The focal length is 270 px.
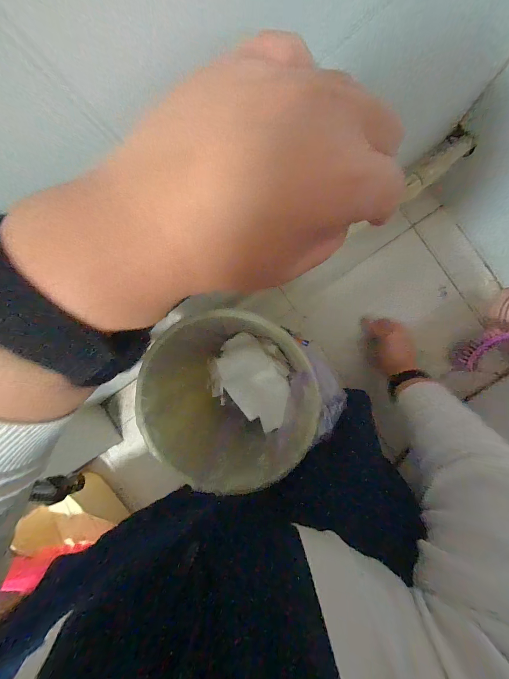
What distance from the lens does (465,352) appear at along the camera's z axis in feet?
1.58

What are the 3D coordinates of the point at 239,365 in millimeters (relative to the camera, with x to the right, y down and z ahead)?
(-24, 43, 435)

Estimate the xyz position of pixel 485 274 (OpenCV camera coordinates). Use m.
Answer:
(0.432, -0.121, 0.500)

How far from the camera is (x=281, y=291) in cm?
56.6

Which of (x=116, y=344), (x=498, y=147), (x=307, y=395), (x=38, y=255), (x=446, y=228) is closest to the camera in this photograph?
(x=38, y=255)

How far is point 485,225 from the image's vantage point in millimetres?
474

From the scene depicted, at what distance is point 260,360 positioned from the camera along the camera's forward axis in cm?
42.2

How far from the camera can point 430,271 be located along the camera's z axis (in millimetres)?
522

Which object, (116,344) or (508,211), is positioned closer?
(116,344)

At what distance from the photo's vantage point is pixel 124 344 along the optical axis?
12.3 centimetres

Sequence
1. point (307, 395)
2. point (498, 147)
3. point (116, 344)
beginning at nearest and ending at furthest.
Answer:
point (116, 344)
point (307, 395)
point (498, 147)

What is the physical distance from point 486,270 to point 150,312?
24.65 inches

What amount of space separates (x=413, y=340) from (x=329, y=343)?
162mm

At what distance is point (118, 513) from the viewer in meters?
0.62

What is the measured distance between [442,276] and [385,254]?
11.6 cm

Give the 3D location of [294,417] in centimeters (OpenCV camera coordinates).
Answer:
(5.1, 10.0, 33.9)

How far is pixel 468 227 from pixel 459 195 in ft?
0.19

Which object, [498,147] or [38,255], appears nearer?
[38,255]

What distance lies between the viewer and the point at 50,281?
0.08 meters

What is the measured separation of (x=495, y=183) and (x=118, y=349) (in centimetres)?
60.9

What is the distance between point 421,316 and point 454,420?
0.28m

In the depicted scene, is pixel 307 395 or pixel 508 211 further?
pixel 508 211

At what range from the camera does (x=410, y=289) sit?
1.737 ft
